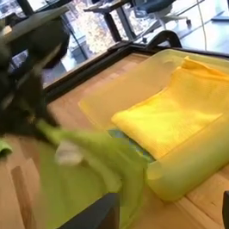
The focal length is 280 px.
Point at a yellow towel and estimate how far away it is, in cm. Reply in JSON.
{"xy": [177, 107], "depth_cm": 40.1}
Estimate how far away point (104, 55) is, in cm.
78.6
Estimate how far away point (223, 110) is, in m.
0.34
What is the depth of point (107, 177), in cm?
28.1
